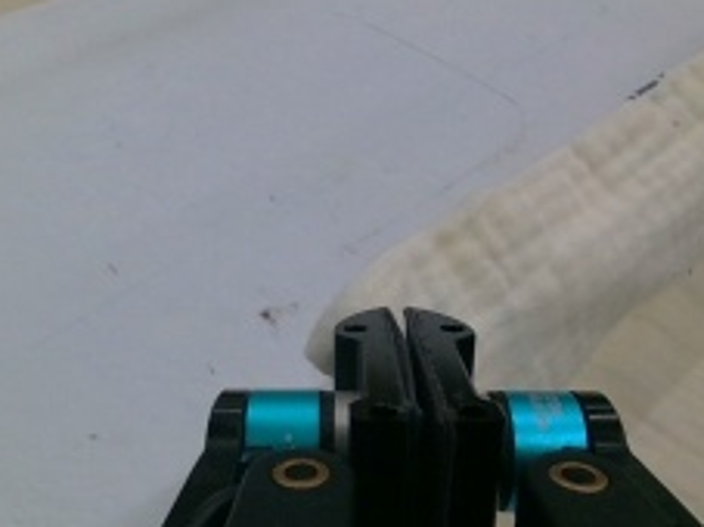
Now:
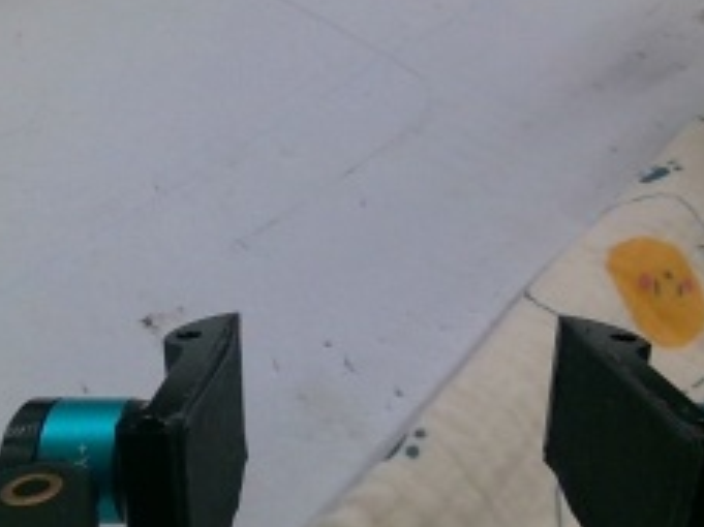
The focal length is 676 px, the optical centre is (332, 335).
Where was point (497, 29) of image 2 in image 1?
[588, 58]
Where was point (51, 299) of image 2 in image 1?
[182, 292]
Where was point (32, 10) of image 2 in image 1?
[161, 45]
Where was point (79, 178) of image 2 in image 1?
[204, 189]
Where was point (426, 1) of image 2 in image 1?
[518, 33]
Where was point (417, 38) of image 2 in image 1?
[510, 67]
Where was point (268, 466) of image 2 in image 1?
hidden
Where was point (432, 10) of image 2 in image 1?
[524, 41]
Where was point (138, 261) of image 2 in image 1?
[256, 262]
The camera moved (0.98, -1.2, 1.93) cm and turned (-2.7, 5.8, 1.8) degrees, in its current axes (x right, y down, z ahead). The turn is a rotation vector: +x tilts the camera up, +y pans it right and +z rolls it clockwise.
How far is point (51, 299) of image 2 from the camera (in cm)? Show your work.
In image 1: (182, 292)
Lens distortion: small
Without the rotation = (182, 292) rotated by (2.7, -5.8, -1.8) degrees = (106, 264)
Shift in x = 106 - 51 = 55 px
Pixels from centre = 106 - 332 = -226 px
Depth = (focal length * move right - pixels from centre * move ahead) / shift = (676 * 0.98 - (-226) * 1.93) / 55 = (662.48 - (-436.18)) / 55 = 1098.66 / 55 = 20.0 cm
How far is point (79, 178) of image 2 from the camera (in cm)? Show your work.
In image 1: (204, 189)
Lens distortion: small
Without the rotation = (204, 189) rotated by (2.7, -5.8, -1.8) degrees = (124, 156)
Shift in x = 124 - 79 = 45 px
Pixels from centre = 124 - 332 = -208 px
Depth = (focal length * move right - pixels from centre * move ahead) / shift = (676 * 0.98 - (-208) * 1.93) / 45 = (662.48 - (-401.44)) / 45 = 1063.92 / 45 = 23.6 cm
